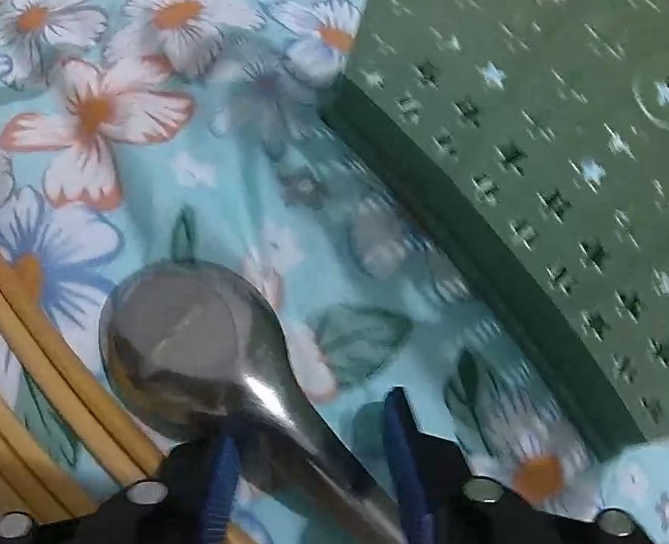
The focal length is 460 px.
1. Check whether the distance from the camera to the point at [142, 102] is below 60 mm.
no
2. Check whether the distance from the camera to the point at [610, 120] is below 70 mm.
no
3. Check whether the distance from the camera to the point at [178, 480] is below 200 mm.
yes
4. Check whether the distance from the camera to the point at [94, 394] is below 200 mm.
yes
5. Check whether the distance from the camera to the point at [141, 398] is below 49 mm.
no
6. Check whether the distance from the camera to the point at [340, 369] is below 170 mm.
yes
